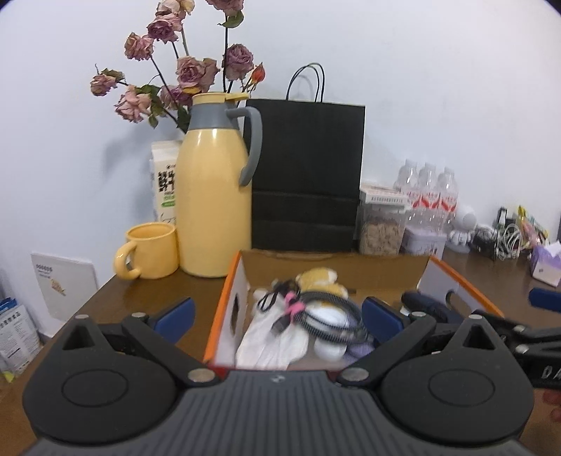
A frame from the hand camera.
Give me the range from the camera to the orange-rimmed cardboard box at (335, 265). Use centimeters. Round it. 39
Where in the image can you see a yellow mug? (151, 251)
Camera distance of the yellow thermos jug? Use centimeters. Round it. 40
